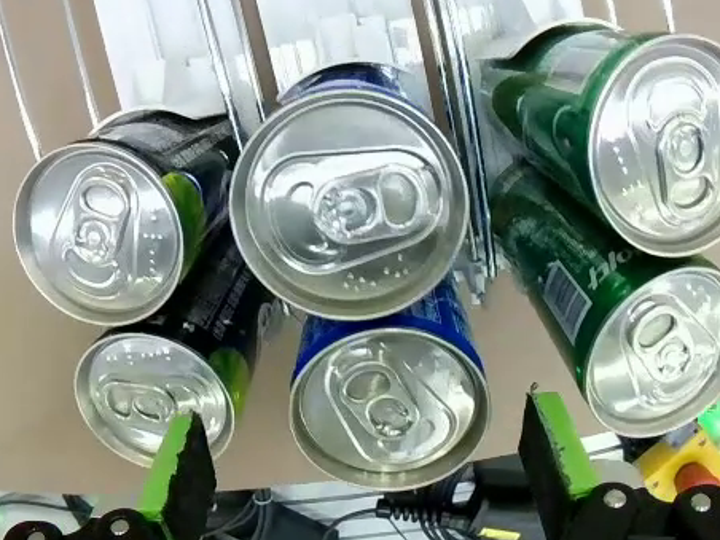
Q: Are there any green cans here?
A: Yes, on the right.
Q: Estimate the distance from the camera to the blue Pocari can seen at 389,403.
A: Around 14.2 cm.
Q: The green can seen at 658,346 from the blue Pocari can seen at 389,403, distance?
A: Around 7.2 cm.
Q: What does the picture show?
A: Six drink cans in black, blue and green are stacked in three pairs with their tops facing the camera, above two black gripper fingers with green pads.
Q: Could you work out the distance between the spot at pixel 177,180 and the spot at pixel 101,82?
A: Around 14.3 cm.
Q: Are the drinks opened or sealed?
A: The cans are all still sealed.
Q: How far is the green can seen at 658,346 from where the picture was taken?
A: Around 13.6 cm.
